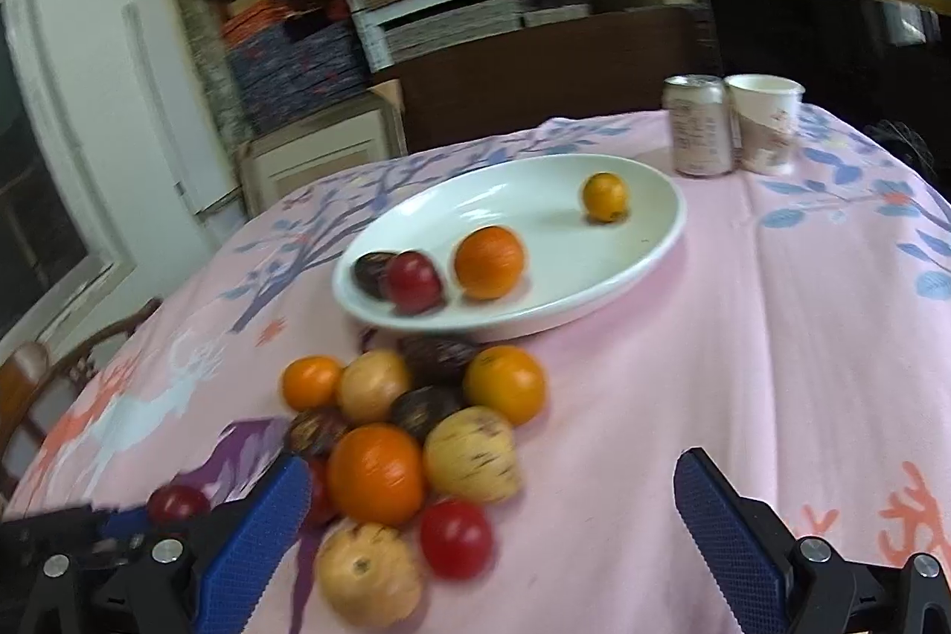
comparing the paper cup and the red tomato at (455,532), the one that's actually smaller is the red tomato.
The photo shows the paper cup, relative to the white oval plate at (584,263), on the right.
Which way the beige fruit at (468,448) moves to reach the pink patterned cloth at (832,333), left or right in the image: right.
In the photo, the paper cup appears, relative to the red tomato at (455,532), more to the right.
